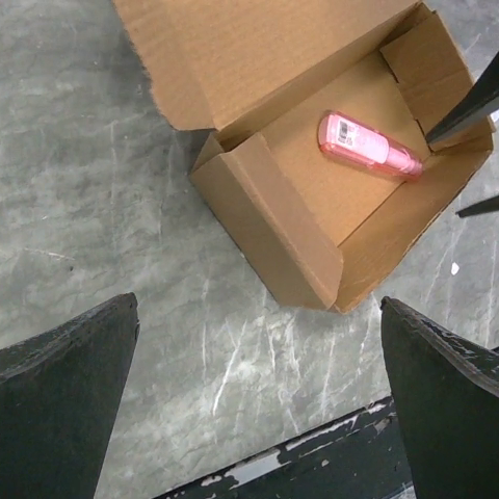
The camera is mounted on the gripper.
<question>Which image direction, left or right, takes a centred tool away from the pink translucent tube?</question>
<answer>left</answer>
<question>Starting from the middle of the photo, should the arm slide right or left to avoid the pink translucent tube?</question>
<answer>left</answer>
